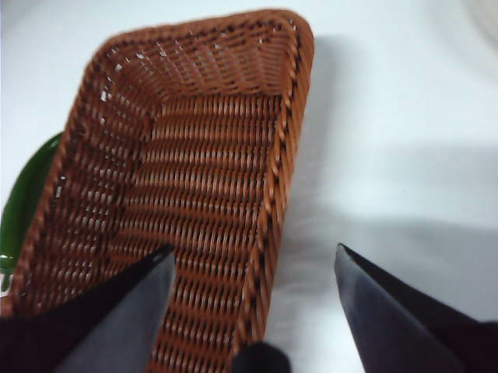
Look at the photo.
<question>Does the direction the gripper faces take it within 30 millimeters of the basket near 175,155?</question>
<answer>no</answer>
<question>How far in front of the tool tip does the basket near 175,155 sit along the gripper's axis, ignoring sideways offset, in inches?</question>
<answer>About 7 inches, forward only.</answer>
